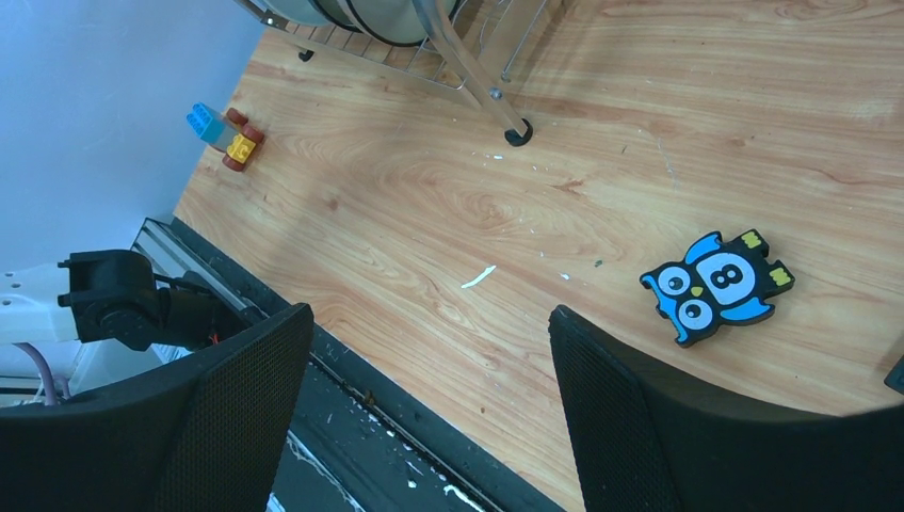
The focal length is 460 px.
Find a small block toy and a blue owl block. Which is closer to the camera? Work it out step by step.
Small block toy: pixel (233, 138), depth ≈ 59.8 cm
Blue owl block: pixel (710, 288), depth ≈ 26.3 cm
Compare the depths: 26.3 < 59.8
Closer: blue owl block
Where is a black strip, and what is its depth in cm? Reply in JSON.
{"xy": [366, 463], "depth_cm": 37.7}
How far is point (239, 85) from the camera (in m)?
0.703
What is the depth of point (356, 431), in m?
0.392
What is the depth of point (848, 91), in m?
0.270
